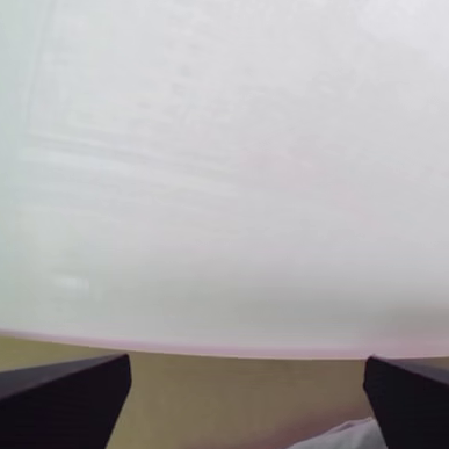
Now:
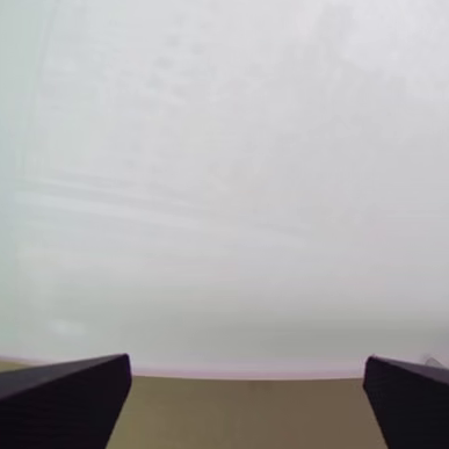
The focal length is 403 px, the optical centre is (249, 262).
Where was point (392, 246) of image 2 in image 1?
[427, 226]
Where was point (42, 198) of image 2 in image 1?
[47, 157]
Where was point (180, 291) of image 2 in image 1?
[198, 264]
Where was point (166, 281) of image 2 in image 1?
[184, 252]
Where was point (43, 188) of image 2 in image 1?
[49, 145]
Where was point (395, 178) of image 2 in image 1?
[439, 154]
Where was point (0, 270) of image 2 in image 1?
out of view
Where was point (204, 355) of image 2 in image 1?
[219, 331]
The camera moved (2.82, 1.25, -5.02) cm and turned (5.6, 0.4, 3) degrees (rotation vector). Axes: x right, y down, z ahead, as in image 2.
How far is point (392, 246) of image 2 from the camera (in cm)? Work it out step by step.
Match in image 1: (427, 226)
Lens distortion: too large to triangulate
Depth by eye: about 58.6 cm
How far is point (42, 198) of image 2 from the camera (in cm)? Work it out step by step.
Match in image 1: (47, 157)
Lens distortion: too large to triangulate
Depth by eye: about 38.4 cm
